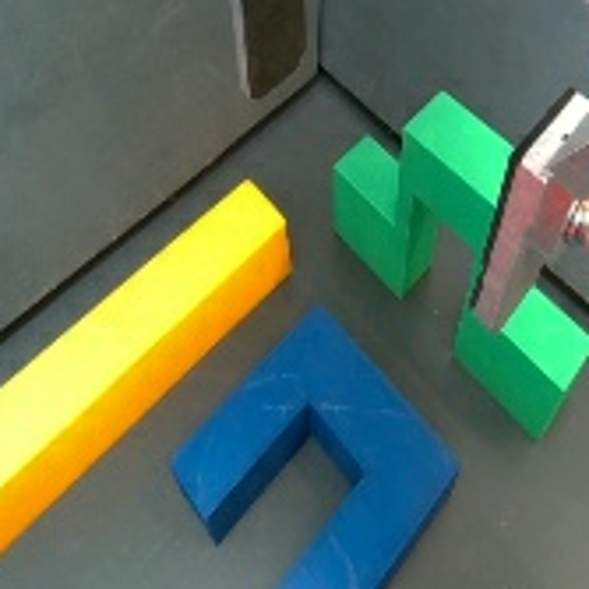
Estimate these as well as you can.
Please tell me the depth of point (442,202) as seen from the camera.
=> about 0.264 m
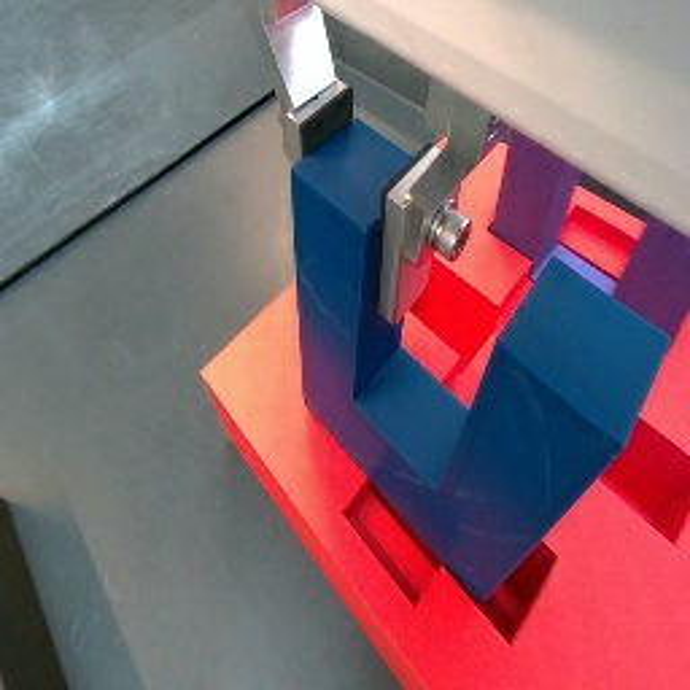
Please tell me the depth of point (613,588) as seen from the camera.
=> about 0.159 m
